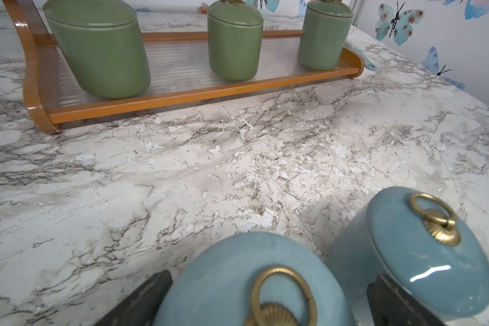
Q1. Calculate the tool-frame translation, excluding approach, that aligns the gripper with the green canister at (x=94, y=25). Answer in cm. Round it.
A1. Left 16 centimetres / up 11 centimetres.

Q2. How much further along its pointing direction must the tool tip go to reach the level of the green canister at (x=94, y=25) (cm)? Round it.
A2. Around 16 centimetres.

